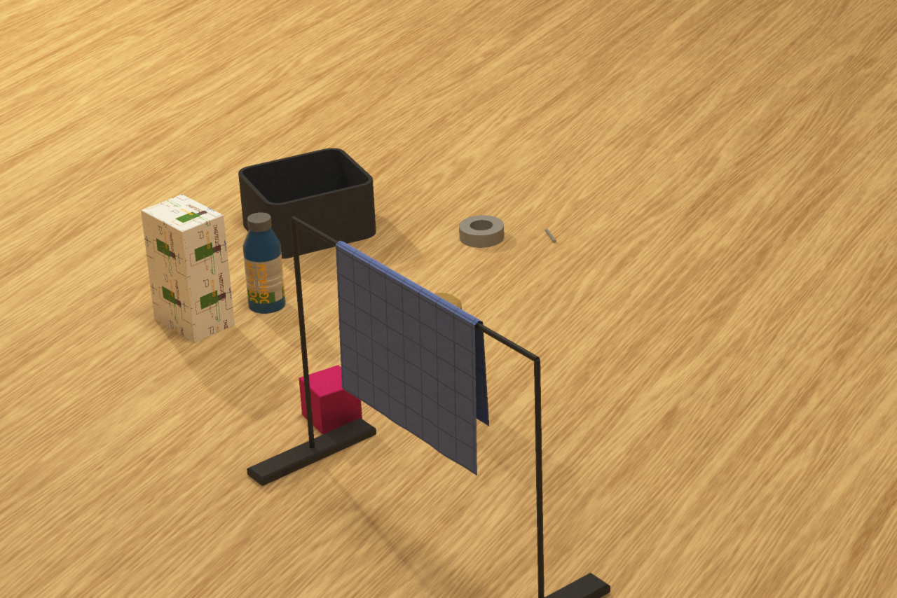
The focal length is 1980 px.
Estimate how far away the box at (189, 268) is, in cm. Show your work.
Actual size ≈ 18.7 cm
Edge pixels: (180, 195), (198, 341)
Size in the image = √((198 − 180)² + (341 − 195)²) = 147 px
Depth = focal length × actual size / size in the image = 1980 × 18.7 / 147 = 251.9 cm
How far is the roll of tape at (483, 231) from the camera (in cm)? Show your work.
Actual size ≈ 6.1 cm
Edge pixels: (459, 231), (503, 231)
Size in the image = 503 − 459 = 44 px
Depth = focal length × actual size / size in the image = 1980 × 6.1 / 44 = 274.5 cm
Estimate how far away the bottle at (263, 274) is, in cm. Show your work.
Actual size ≈ 13.5 cm
Edge pixels: (258, 212), (267, 313)
Size in the image = √((267 − 258)² + (313 − 212)²) = 101 px
Depth = focal length × actual size / size in the image = 1980 × 13.5 / 101 = 264.7 cm
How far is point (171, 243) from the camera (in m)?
2.460
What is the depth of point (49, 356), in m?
2.492
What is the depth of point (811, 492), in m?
2.168
